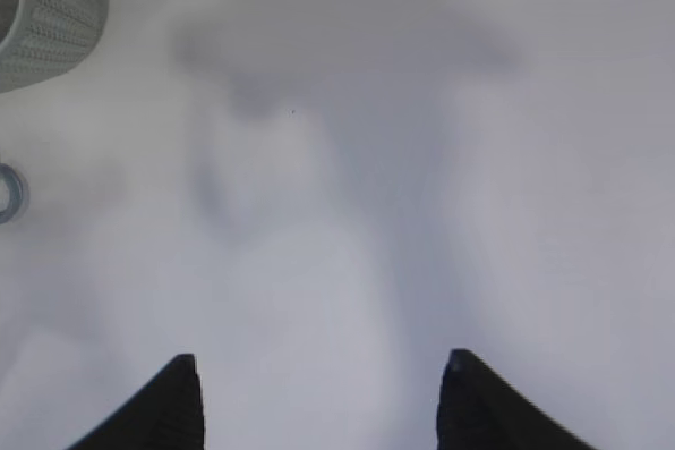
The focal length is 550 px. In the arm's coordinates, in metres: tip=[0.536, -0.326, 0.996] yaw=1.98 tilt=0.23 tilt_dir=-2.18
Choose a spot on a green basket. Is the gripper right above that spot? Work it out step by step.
Green basket: pixel (27, 41)
Where the gripper would land: (353, 218)
Error right in the image ≈ -0.132 m
Error up in the image ≈ 0.083 m
Image right, in the arm's axes = (cos(yaw), sin(yaw)) = (cos(1.98), sin(1.98)) = (-0.398, 0.917)
Image up, in the arm's axes = (-sin(yaw), cos(yaw)) = (-0.917, -0.398)
Move = error right × image right + error up × image up = -0.132 × (-0.398, 0.917) + 0.083 × (-0.917, -0.398) = (-0.024, -0.154) m
New position = tip + move = (0.536, -0.326) + (-0.024, -0.154) = (0.512, -0.480) m
Length of the move = √((-0.024)² + (-0.154)²) = 0.156 m
Lined up (within 0.02 m)? 0.156 ≥ 0.02, so no
